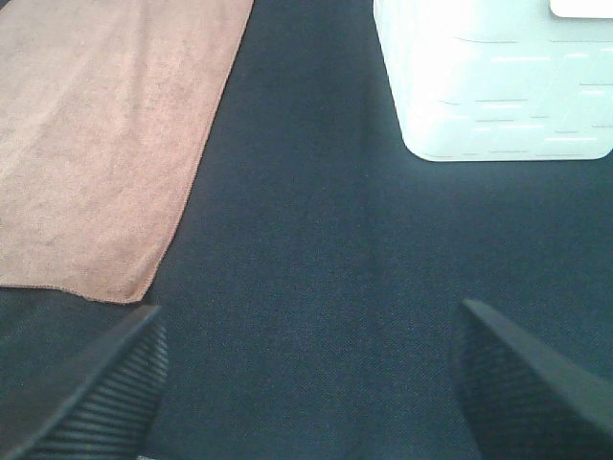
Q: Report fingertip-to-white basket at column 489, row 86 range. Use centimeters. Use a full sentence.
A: The distance from the fingertips to the white basket at column 489, row 86 is 33.5 cm.
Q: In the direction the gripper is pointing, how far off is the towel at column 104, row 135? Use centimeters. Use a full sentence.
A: The axial distance from the jaws to the towel at column 104, row 135 is 37.5 cm.
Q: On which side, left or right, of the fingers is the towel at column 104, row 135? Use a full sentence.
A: In the photo, the towel at column 104, row 135 is found to the left of the gripper.
